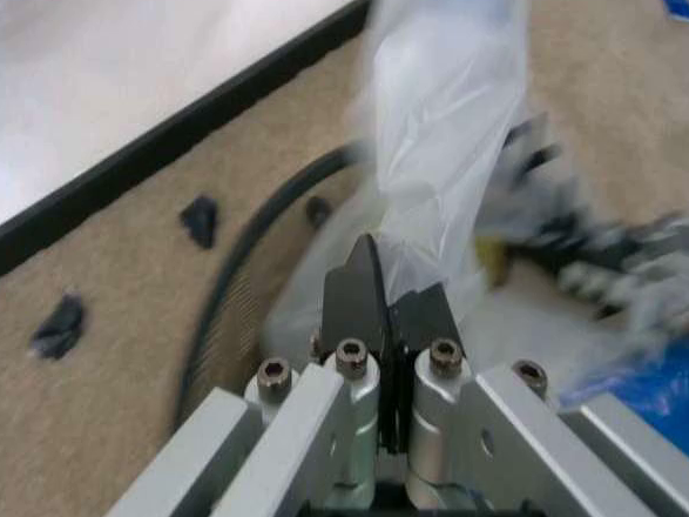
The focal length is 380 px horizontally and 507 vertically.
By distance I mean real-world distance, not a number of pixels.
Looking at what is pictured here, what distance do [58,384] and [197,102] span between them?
11.56 inches

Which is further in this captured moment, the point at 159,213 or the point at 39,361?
the point at 159,213

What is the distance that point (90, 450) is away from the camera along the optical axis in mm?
396

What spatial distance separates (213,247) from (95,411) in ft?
0.607

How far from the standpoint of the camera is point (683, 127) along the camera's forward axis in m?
0.606

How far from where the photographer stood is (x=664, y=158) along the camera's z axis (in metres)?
0.582

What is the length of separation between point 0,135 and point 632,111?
0.837 meters

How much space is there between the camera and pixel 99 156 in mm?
445

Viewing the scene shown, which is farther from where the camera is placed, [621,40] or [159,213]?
[621,40]

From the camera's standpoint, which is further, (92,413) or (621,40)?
(621,40)

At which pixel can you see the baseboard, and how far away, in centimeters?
[133,167], 47.5 centimeters

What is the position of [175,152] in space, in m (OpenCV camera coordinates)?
(-0.225, -0.106, 0.506)

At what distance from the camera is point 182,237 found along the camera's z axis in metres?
0.481

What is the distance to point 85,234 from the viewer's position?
468mm

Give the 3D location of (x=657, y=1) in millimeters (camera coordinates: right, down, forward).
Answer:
(586, -359, 712)

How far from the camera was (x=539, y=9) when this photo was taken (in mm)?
683

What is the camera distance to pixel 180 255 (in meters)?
0.474

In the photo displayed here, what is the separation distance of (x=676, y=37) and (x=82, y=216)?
976 millimetres
